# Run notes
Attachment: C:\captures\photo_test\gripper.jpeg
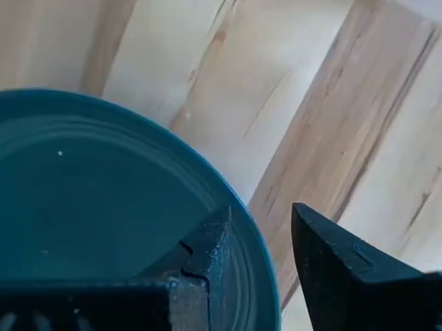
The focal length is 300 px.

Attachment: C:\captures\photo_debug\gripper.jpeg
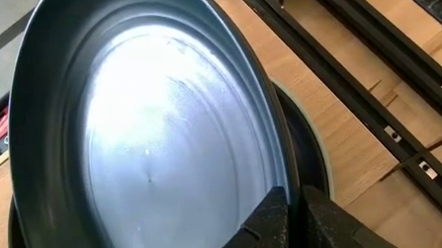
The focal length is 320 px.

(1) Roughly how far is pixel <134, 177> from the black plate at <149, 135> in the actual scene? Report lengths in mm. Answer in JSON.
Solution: {"answer_mm": 25}
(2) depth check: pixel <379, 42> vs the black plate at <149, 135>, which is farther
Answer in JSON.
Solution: {"answer": "pixel <379, 42>"}
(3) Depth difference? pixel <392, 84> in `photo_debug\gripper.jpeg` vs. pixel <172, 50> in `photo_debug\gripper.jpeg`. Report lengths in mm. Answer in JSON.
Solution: {"answer_mm": 112}
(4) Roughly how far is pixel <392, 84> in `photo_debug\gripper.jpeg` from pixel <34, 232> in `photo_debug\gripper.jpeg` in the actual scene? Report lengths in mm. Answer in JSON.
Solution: {"answer_mm": 279}
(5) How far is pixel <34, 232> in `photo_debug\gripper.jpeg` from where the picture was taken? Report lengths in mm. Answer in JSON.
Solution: {"answer_mm": 193}
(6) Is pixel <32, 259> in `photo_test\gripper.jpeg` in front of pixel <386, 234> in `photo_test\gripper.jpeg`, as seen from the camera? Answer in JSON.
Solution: {"answer": false}
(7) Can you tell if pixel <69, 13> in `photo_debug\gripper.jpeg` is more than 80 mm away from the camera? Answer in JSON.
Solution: {"answer": true}
